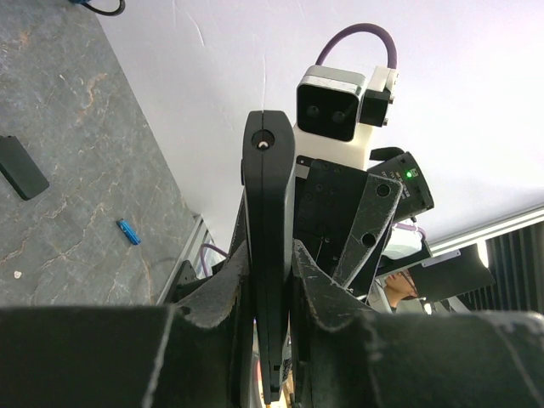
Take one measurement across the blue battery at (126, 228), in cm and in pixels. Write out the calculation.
Actual span ≈ 4.2 cm
Edges: (120, 220), (138, 244)
Span in pixels = √((138 - 120)² + (244 - 220)²) = 30 px
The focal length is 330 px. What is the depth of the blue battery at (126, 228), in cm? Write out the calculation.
Distance = focal length · actual span / span in pixels = 330 · 4.2 / 30 = 46.2 cm
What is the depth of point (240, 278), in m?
0.101
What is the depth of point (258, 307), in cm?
10.5
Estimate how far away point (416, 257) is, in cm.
56.5
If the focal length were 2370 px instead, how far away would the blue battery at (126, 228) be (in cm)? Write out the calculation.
Distance = focal length · actual span / span in pixels = 2370 · 4.2 / 30 = 331.8 cm
